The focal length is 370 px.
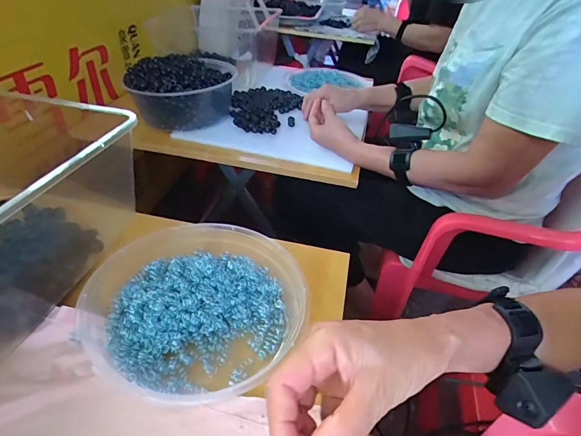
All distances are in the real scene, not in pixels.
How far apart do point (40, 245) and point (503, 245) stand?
71.0 centimetres

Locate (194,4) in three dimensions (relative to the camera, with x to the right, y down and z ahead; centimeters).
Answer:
(-29.9, -66.6, 115.0)

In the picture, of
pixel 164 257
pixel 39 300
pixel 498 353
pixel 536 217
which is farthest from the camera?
pixel 536 217

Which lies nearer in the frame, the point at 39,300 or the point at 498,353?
the point at 498,353

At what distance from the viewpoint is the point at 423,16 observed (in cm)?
113.4

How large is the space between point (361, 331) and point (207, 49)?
112.6 centimetres

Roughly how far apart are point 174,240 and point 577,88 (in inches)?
19.77

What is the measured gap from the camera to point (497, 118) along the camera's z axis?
1.663 ft

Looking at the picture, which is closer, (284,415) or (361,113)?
(284,415)

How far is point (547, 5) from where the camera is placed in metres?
0.445

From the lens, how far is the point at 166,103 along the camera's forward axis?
698 millimetres

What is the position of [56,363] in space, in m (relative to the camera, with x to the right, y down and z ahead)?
(-0.202, 0.126, 0.319)

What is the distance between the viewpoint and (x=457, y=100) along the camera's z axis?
0.581 m

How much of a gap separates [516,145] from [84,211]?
58.5cm

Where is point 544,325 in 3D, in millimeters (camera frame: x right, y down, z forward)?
(210, 89, 304)

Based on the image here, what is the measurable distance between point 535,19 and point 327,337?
0.484m

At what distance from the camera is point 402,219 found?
2.466 feet

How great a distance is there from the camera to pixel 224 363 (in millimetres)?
331

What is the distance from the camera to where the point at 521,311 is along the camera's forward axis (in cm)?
29.8

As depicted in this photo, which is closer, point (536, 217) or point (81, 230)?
point (81, 230)

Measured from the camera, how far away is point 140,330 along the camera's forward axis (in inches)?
13.03

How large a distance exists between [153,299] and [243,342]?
9.5 cm

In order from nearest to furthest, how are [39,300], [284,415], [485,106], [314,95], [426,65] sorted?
1. [284,415]
2. [39,300]
3. [485,106]
4. [314,95]
5. [426,65]
